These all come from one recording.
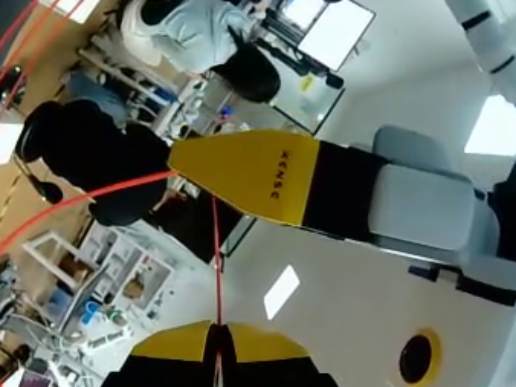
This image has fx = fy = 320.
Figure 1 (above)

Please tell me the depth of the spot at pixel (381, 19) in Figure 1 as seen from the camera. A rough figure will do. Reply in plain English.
3.1 m, roughly.
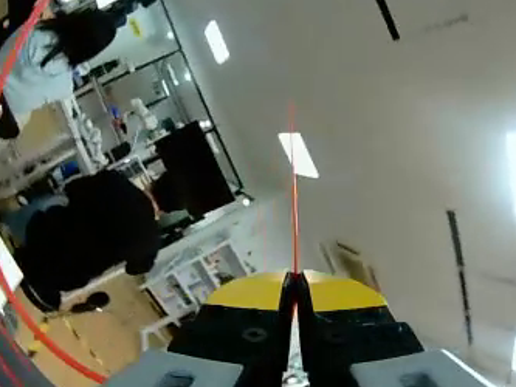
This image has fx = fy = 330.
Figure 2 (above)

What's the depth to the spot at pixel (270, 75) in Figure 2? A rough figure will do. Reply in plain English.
It's roughly 3.5 m from the lens.
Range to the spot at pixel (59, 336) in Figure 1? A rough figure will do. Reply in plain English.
Depth: 2.2 m.
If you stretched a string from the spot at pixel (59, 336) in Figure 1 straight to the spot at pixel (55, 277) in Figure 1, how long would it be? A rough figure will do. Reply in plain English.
Looks like 2.4 m.
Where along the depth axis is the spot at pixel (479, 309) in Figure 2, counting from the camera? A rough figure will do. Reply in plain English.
The spot at pixel (479, 309) in Figure 2 sits about 2.2 m away.
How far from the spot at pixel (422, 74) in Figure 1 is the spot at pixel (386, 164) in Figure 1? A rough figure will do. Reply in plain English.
Best guess: 4.5 m.
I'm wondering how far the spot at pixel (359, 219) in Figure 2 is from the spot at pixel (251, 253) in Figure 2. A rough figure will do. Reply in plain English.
approx 2.1 m
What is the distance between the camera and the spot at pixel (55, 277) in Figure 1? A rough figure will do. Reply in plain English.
Looks like 4.1 m.
